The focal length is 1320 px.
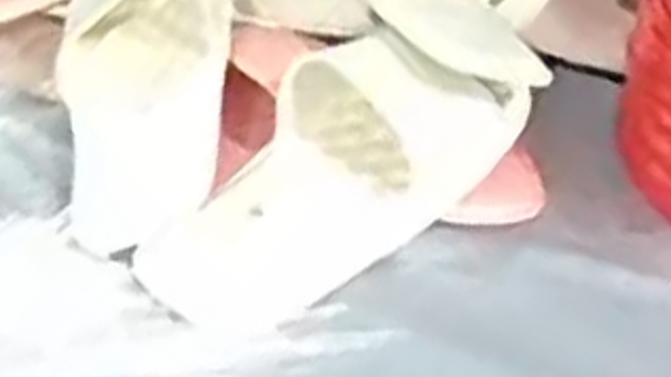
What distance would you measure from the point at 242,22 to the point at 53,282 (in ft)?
0.79

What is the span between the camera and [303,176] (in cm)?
69.1

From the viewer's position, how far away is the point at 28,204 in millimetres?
704

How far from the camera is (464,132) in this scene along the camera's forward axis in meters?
0.71

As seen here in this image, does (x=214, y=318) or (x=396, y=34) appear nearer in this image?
(x=214, y=318)

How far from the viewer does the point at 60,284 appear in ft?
2.10

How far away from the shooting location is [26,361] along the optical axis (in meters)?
0.60

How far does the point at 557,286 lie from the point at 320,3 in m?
0.24

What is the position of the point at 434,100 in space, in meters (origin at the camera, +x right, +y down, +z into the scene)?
(0.054, -0.047, 0.709)

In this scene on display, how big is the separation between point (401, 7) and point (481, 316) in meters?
0.21

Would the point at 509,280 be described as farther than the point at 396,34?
No

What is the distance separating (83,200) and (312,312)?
0.14 meters

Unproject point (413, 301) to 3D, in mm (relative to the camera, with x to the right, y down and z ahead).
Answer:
(38, 55, 643)

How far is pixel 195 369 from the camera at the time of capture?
1.972 feet

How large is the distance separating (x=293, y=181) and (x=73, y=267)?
0.398 feet

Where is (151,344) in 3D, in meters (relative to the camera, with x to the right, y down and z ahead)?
(-0.085, 0.072, 0.610)

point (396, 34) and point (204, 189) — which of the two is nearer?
point (204, 189)

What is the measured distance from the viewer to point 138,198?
0.68 metres

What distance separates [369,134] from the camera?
696 mm

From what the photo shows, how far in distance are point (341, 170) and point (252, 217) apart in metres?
0.06

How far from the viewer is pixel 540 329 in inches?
25.15
